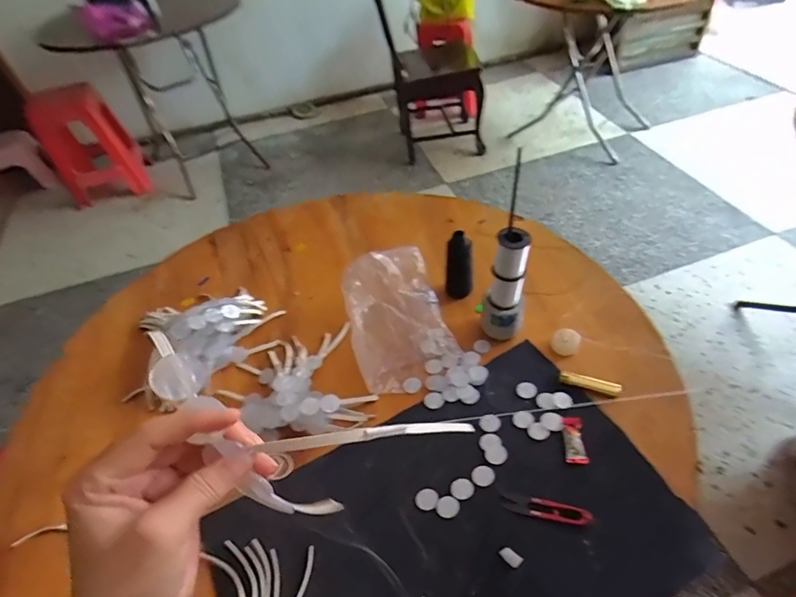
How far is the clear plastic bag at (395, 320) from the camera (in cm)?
67.9
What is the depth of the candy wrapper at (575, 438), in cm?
56.9
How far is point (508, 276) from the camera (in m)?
0.605
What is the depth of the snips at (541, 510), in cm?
51.8
